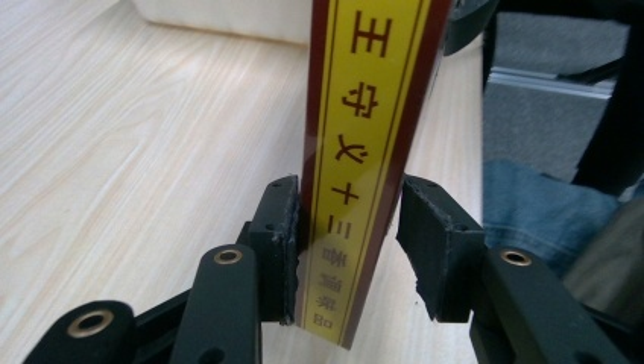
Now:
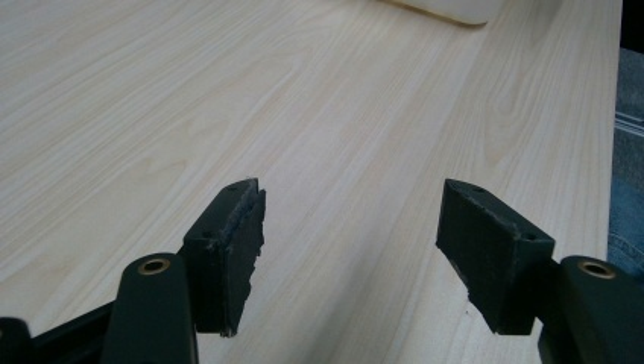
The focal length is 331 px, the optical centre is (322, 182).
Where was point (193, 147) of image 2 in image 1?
[15, 274]
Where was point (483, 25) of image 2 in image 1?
hidden
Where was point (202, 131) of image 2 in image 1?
[28, 248]
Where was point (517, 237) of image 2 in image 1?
on the gripper
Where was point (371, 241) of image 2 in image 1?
hidden
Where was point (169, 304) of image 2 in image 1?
on the gripper
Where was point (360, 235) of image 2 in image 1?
hidden
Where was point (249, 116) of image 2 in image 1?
[87, 214]
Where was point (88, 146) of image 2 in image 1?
out of view
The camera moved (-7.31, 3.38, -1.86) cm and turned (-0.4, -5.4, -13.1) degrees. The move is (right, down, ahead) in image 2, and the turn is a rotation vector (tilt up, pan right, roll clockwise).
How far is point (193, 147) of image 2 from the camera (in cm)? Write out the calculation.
In image 1: (15, 274)
Lens distortion: small
Corrected for the turn = (15, 274) rotated by (0.4, 5.4, 13.1) degrees = (58, 202)
Parallax in x = 58 - 193 = -135 px
Pixels from centre = 58 - 322 = -264 px
Depth = (focal length × move right - pixels from centre × move ahead) / parallax = (331 × (-7.31) - (-264) × (-1.86)) / (-135) = (-2419.61 - 491.04) / (-135) = -2910.65 / (-135) = 21.6 cm
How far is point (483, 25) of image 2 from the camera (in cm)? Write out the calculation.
In image 1: hidden, so can't triangulate
Depth ≈ 30.3 cm
